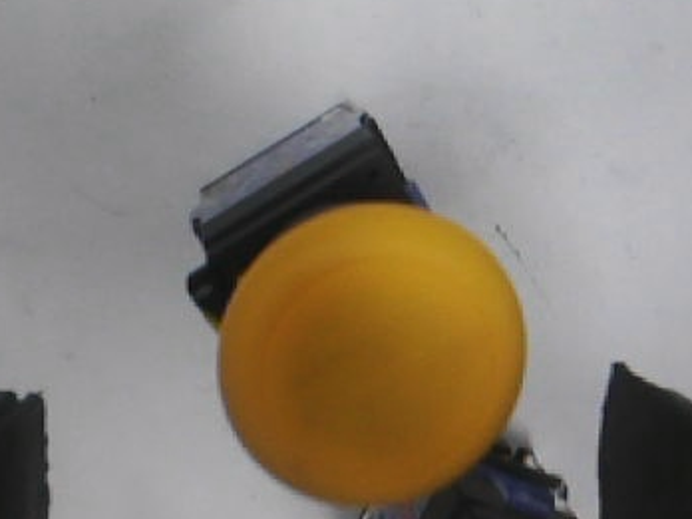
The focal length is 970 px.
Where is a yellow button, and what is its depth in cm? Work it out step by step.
Location: (374, 346)
Edge pixels: (219, 354), (523, 354)
Apparent size = 523 − 219 = 304 px
Physical size ≈ 3.7 cm
Distance from the camera = focal length × physical size ÷ apparent size = 970 × 3.7 ÷ 304 = 11.8 cm
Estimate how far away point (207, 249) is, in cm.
15.1
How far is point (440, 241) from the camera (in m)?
0.117
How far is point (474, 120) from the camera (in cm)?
19.0
